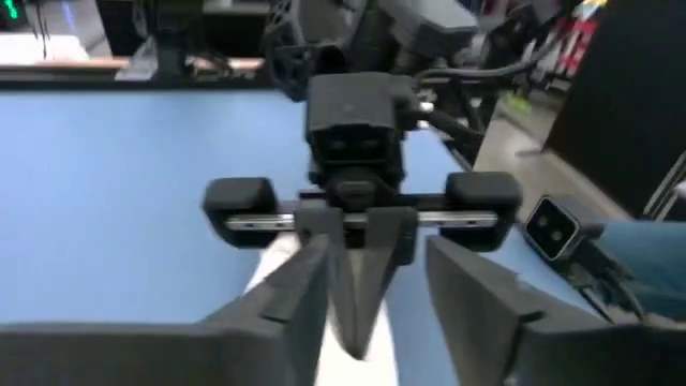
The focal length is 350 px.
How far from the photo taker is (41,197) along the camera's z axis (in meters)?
0.32

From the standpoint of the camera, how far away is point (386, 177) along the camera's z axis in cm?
21.9

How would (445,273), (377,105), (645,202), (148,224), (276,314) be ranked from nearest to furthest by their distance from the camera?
(276,314), (445,273), (377,105), (148,224), (645,202)

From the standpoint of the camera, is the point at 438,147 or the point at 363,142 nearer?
the point at 363,142

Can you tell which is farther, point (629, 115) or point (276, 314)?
point (629, 115)

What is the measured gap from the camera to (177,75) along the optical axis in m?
0.54

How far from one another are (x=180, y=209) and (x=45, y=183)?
0.14m

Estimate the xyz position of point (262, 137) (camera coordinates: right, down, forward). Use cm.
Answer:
(-11.1, -7.9, 46.0)

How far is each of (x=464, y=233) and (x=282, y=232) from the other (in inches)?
4.59

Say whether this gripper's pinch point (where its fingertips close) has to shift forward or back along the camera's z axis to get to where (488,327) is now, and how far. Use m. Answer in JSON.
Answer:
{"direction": "back", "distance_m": 0.040}

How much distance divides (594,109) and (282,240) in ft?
8.41

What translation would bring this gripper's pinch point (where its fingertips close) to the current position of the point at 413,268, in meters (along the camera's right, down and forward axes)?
(0.050, 0.044, 0.200)

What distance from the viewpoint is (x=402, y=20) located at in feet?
0.68

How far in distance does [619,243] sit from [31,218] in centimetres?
51.6

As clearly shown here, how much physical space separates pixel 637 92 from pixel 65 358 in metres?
2.54

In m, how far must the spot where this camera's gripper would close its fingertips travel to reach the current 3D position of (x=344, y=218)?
0.10

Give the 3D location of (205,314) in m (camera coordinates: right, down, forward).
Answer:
(-0.099, 0.083, 0.244)

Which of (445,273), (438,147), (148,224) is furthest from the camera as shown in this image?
(438,147)

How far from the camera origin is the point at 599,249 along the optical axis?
29.8 centimetres

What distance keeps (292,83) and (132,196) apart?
19.5 centimetres

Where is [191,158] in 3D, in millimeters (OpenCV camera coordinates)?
(-178, -45, 399)

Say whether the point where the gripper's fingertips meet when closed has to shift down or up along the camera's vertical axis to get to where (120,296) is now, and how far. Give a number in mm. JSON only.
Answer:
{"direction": "down", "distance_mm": 52}

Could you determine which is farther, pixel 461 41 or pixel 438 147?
pixel 438 147

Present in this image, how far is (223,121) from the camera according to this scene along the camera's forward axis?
1.579 ft

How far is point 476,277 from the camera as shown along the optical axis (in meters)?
0.07

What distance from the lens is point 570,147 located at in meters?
2.34

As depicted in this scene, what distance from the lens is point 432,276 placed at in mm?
100
